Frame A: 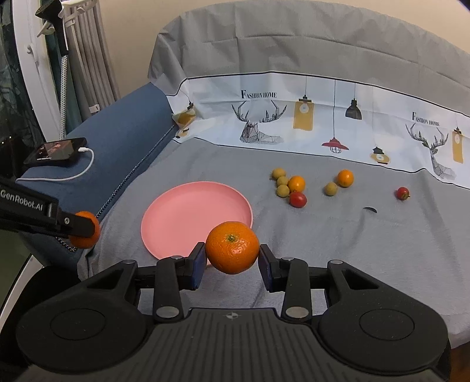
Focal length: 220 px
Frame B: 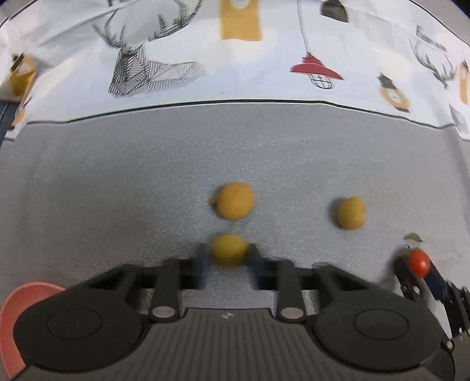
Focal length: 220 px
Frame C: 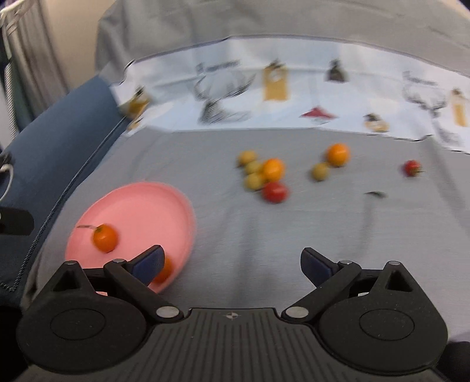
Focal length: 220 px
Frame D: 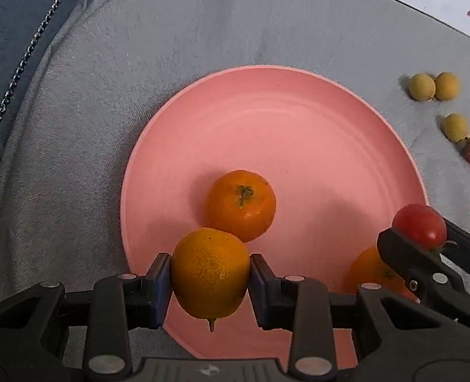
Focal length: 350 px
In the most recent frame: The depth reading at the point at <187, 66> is 23.6 centimeters.
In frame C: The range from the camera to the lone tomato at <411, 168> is 28.8 centimeters.
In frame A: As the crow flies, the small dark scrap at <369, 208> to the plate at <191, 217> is 36.0 centimeters.
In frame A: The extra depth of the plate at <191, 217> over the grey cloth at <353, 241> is 6.7 centimeters.
